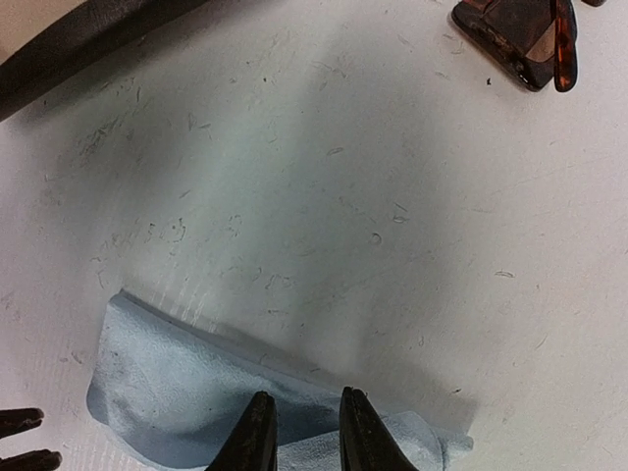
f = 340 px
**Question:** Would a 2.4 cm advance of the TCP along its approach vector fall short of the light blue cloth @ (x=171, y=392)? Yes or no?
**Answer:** no

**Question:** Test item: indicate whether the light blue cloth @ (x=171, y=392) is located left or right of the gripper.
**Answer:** left

